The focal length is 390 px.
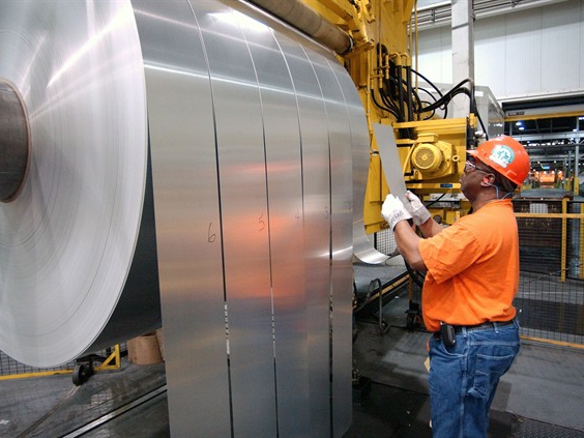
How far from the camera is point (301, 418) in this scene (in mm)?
1669

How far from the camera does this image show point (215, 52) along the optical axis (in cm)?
127

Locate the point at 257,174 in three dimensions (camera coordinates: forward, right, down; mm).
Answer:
(1365, -120, -156)

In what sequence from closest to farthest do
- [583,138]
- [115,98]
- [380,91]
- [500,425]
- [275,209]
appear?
[115,98], [275,209], [500,425], [380,91], [583,138]

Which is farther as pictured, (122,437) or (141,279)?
(122,437)

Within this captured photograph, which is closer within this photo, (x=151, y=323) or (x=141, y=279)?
(x=141, y=279)

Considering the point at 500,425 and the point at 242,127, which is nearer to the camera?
the point at 242,127

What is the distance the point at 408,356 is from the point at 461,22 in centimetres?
417

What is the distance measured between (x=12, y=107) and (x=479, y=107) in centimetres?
646

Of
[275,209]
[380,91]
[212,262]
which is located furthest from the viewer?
[380,91]

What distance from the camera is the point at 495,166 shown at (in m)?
1.97

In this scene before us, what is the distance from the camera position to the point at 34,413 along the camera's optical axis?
3508 millimetres

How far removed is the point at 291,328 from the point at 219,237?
23.1 inches

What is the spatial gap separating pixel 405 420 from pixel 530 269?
522cm

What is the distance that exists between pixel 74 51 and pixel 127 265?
0.60 meters

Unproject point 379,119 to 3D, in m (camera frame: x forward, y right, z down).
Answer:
(3.62, 0.82, -0.93)

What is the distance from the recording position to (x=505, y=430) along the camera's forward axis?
9.61 ft

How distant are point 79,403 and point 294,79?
11.8ft

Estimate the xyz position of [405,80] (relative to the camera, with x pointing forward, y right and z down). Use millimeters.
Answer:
(3819, 1128, -1378)

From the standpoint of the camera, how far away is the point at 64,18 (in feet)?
3.54

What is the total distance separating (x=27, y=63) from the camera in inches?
47.1

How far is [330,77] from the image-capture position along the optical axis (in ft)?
6.79

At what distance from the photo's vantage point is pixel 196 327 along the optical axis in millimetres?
1125
